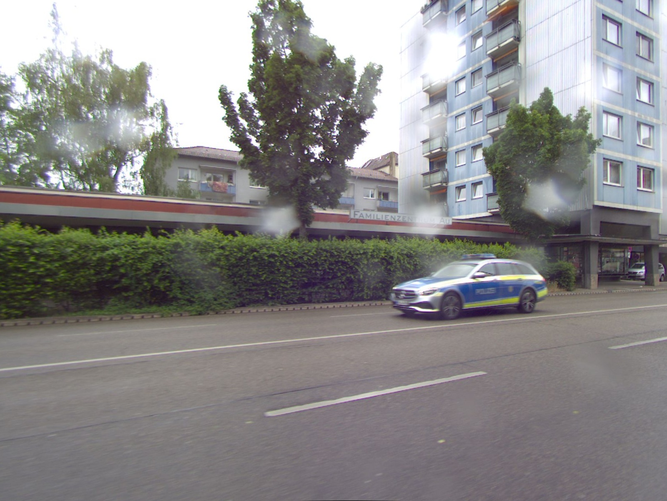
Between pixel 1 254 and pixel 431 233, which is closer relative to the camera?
pixel 1 254

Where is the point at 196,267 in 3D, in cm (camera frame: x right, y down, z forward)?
(-417, 51, 1280)

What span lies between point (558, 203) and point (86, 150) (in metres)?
30.9

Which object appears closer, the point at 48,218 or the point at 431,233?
the point at 48,218

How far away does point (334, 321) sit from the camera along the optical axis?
9228mm

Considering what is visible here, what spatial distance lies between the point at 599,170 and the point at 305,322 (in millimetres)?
22556

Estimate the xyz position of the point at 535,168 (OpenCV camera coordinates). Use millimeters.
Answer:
(10110, -3960, 20131)

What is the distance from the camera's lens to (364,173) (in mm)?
55491

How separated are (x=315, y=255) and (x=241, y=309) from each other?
3.21 meters

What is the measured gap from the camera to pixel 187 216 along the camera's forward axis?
15.1m

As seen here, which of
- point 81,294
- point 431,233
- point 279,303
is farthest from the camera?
point 431,233

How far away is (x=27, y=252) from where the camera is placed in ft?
35.7

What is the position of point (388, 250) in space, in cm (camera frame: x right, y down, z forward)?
(216, 0, 1592)

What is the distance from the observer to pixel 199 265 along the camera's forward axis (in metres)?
13.2

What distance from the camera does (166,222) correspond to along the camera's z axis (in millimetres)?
15975

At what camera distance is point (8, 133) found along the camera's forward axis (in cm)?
3132

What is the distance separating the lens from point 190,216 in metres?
15.2

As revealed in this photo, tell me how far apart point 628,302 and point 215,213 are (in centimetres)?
1595

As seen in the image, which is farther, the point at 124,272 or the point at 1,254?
the point at 124,272

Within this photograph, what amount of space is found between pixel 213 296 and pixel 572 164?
18.0 meters

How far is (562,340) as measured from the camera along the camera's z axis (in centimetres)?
705

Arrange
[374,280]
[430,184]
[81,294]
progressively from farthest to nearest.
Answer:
[430,184]
[374,280]
[81,294]

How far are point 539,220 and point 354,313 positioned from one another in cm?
1495
